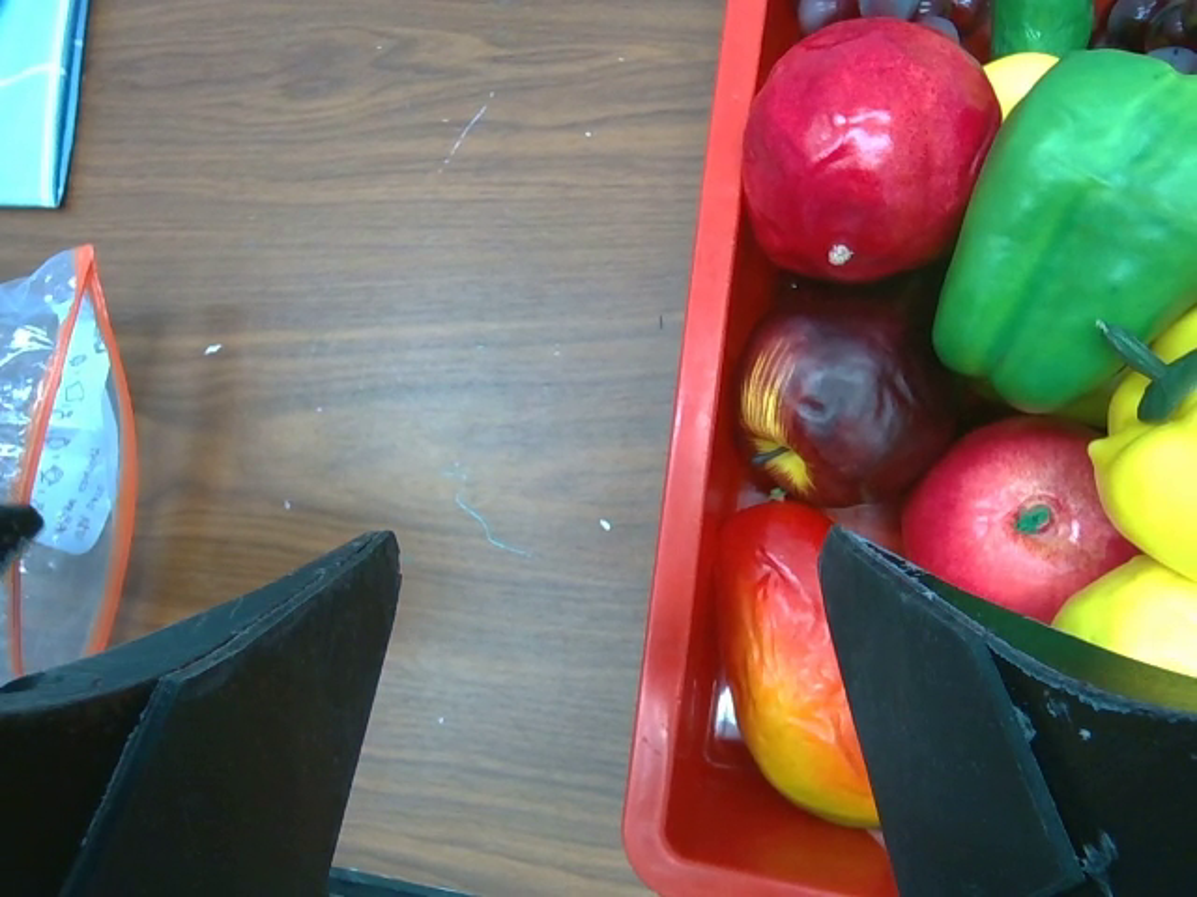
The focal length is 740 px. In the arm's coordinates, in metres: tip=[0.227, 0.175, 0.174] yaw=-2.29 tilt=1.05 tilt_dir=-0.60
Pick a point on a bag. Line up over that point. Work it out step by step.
Bag: pixel (68, 443)
Where the gripper would land: (665, 558)
Error right in the image ≈ -0.305 m
Error up in the image ≈ 0.060 m
Image right, in the arm's axes = (cos(yaw), sin(yaw)) = (cos(-2.29), sin(-2.29)) = (-0.659, -0.752)
Image up, in the arm's axes = (-sin(yaw), cos(yaw)) = (0.752, -0.659)
Move = error right * image right + error up * image up = -0.305 * (-0.659, -0.752) + 0.060 * (0.752, -0.659) = (0.246, 0.190) m
Goal = tip + move = (0.227, 0.175) + (0.246, 0.190) = (0.473, 0.365) m
Distance to move = sqrt(0.246^2 + 0.190^2) = 0.311 m
Already lined up (within 0.02 m)? 0.311 >= 0.02, so no
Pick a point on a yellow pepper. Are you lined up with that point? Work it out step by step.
Yellow pepper: pixel (1145, 468)
Where the gripper would land: (665, 558)
Error right in the image ≈ 0.115 m
Error up in the image ≈ 0.018 m
Image right, in the arm's axes = (cos(yaw), sin(yaw)) = (cos(-2.29), sin(-2.29)) = (-0.659, -0.752)
Image up, in the arm's axes = (-sin(yaw), cos(yaw)) = (0.752, -0.659)
Move = error right * image right + error up * image up = 0.115 * (-0.659, -0.752) + 0.018 * (0.752, -0.659) = (-0.062, -0.098) m
Goal = tip + move = (0.227, 0.175) + (-0.062, -0.098) = (0.165, 0.077) m
Distance to move = sqrt((-0.062)^2 + (-0.098)^2) = 0.116 m
Lined up (within 0.02 m)? 0.116 >= 0.02, so no
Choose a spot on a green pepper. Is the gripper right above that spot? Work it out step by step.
Green pepper: pixel (1078, 232)
Where the gripper would land: (665, 558)
Error right in the image ≈ 0.107 m
Error up in the image ≈ 0.075 m
Image right, in the arm's axes = (cos(yaw), sin(yaw)) = (cos(-2.29), sin(-2.29)) = (-0.659, -0.752)
Image up, in the arm's axes = (-sin(yaw), cos(yaw)) = (0.752, -0.659)
Move = error right * image right + error up * image up = 0.107 * (-0.659, -0.752) + 0.075 * (0.752, -0.659) = (-0.014, -0.130) m
Goal = tip + move = (0.227, 0.175) + (-0.014, -0.130) = (0.213, 0.045) m
Distance to move = sqrt((-0.014)^2 + (-0.130)^2) = 0.131 m
Lined up (within 0.02 m)? 0.131 >= 0.02, so no
